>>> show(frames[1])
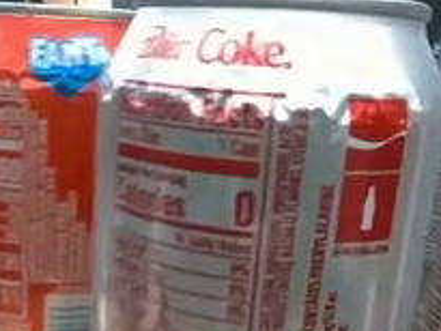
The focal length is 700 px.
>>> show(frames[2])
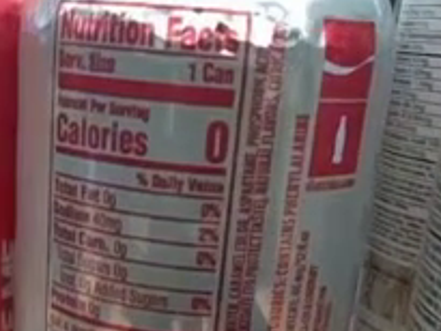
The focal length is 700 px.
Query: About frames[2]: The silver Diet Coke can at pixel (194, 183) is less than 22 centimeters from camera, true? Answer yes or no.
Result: yes
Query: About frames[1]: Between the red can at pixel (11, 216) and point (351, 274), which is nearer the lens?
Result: point (351, 274)
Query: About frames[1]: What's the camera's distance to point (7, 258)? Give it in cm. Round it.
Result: 18 centimeters
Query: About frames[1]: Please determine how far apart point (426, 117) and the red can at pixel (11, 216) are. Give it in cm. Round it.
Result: 11 centimeters
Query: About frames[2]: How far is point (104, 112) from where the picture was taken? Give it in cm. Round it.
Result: 10 centimeters
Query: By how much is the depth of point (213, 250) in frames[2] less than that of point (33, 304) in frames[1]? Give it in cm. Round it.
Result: 8 centimeters
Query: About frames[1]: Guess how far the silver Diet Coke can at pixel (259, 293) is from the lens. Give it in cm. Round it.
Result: 12 centimeters
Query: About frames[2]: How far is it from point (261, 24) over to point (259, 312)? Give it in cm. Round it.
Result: 4 centimeters
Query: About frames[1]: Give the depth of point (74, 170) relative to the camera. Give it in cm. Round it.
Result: 18 centimeters
